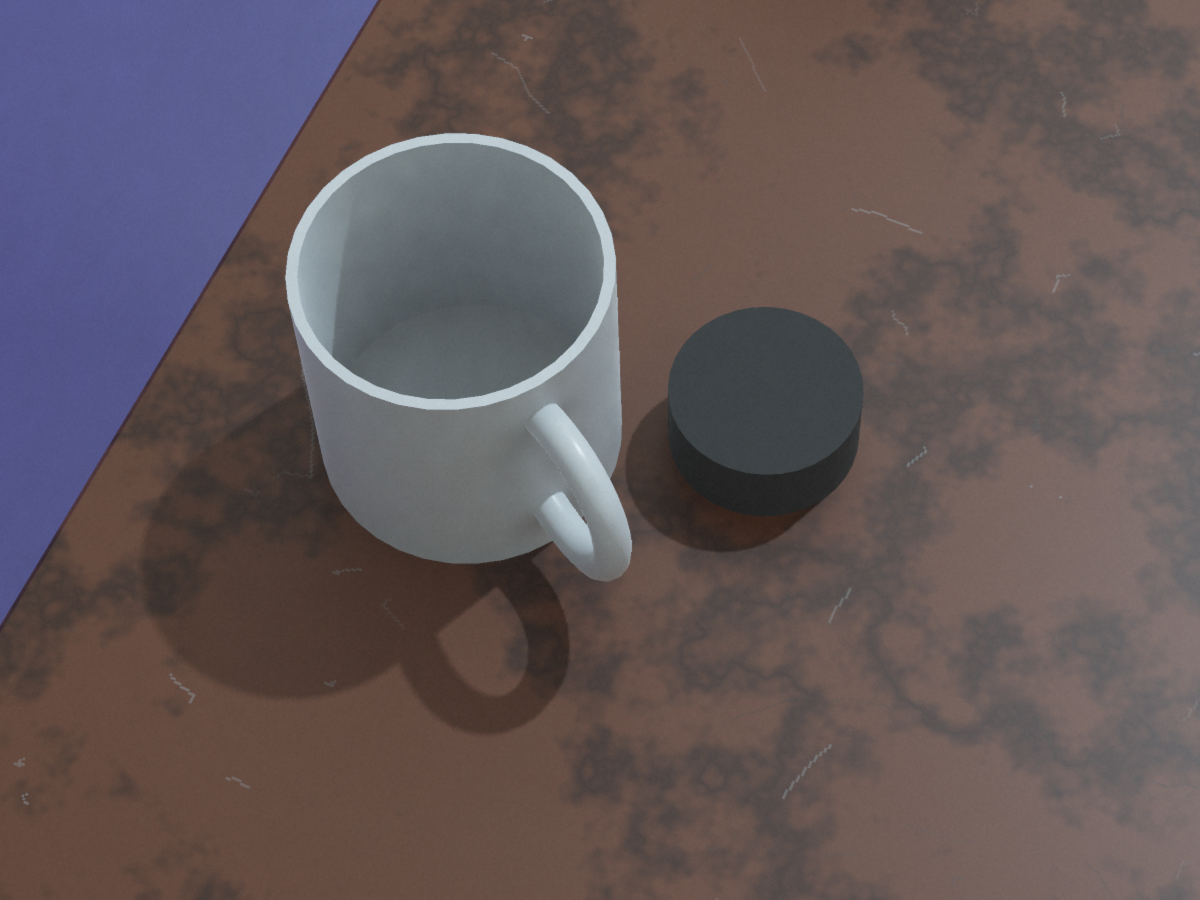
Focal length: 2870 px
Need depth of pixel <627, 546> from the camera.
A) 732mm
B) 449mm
A
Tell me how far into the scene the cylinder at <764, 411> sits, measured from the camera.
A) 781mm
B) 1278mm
A
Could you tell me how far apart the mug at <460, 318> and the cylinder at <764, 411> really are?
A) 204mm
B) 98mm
B
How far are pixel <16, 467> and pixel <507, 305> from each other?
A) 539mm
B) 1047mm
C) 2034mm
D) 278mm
A
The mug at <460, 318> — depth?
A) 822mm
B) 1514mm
A
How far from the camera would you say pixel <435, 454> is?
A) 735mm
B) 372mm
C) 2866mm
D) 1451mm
A
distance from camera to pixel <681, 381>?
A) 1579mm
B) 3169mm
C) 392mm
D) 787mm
D
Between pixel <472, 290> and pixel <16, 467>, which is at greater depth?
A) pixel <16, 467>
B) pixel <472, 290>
A
